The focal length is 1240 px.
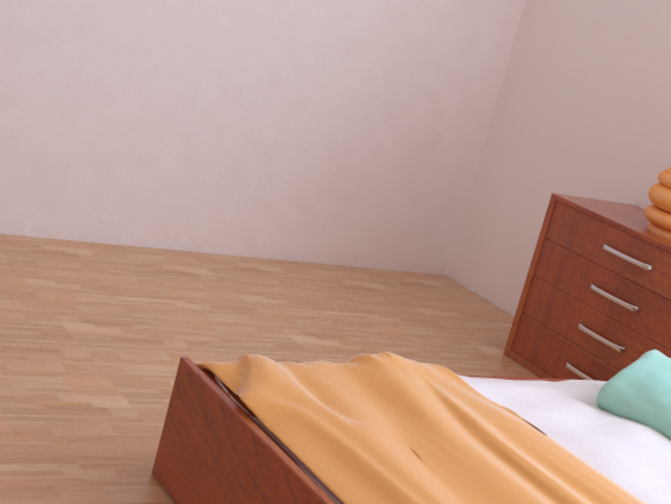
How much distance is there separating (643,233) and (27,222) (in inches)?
83.9

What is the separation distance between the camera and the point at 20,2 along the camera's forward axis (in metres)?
4.11

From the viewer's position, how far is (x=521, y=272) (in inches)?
203

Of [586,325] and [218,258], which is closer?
[586,325]

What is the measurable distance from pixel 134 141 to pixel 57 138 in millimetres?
299

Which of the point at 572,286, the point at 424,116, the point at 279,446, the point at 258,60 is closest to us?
the point at 279,446

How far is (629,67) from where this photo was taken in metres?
4.76

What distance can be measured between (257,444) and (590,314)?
203cm

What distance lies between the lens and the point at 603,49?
4871mm

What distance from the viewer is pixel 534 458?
2722mm

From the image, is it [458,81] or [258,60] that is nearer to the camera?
[258,60]

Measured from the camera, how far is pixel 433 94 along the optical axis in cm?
516

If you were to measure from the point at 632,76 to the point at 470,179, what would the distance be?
37.0 inches

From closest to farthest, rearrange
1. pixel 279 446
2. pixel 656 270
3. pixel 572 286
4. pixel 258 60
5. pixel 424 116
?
pixel 279 446
pixel 656 270
pixel 572 286
pixel 258 60
pixel 424 116

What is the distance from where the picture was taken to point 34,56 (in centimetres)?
420

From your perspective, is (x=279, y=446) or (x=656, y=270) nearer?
(x=279, y=446)

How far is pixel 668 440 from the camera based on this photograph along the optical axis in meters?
3.13

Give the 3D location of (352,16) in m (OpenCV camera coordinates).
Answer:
(0.07, -0.92, 4.82)

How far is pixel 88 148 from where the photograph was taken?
14.5 feet

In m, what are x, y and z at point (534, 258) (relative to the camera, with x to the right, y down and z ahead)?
(0.71, 0.02, 4.51)

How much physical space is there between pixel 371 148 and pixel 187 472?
2.55 metres

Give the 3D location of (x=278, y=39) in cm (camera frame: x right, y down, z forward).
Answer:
(-22, -81, 469)

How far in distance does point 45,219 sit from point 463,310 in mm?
1715
